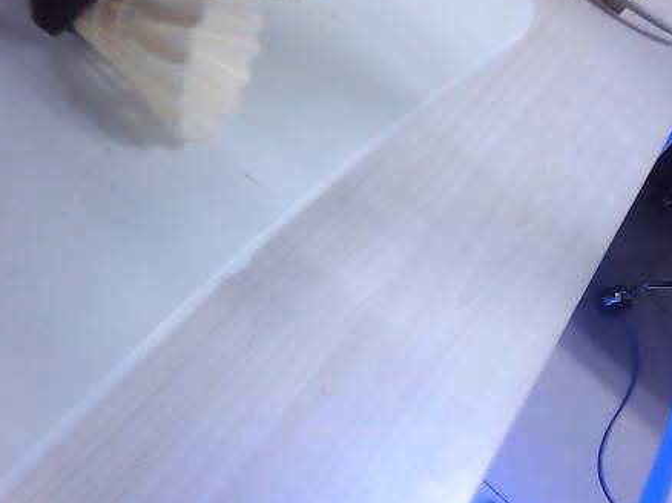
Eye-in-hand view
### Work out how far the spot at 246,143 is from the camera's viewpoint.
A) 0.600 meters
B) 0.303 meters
B

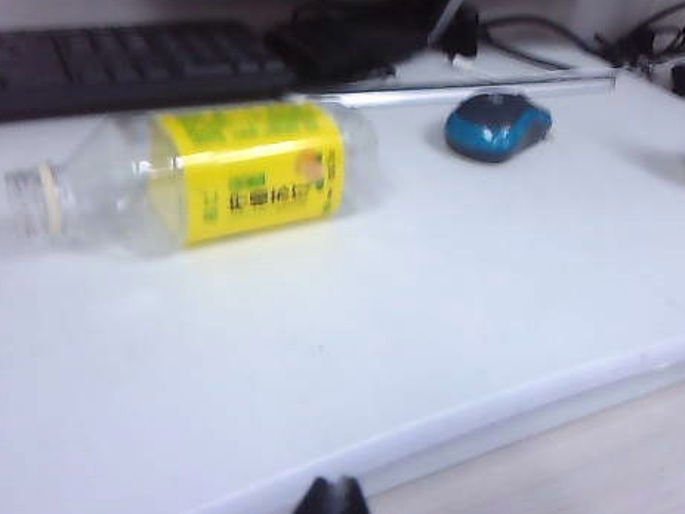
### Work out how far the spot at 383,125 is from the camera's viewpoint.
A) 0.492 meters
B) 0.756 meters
A

